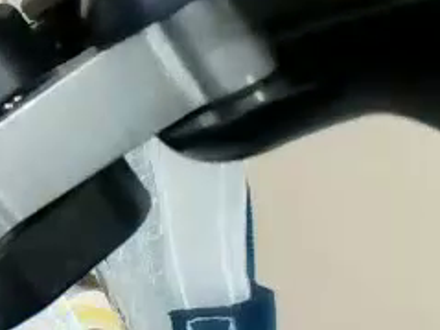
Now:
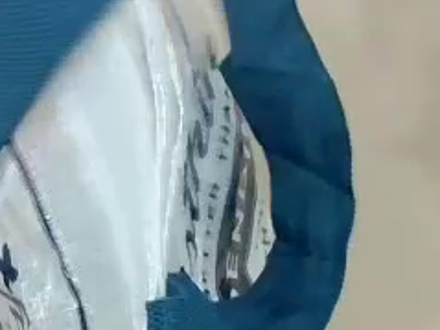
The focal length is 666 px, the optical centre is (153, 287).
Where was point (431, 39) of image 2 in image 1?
hidden
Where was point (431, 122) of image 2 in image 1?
[289, 184]
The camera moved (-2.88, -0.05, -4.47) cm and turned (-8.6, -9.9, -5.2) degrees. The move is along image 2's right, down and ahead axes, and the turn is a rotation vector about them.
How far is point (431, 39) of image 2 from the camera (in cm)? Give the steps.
Same point in image 1: hidden, so can't triangulate
Estimated depth ≈ 42.0 cm
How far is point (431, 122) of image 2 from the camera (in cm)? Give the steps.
Same point in image 1: (289, 184)
Lens distortion: too large to triangulate
Estimated depth ≈ 43.2 cm
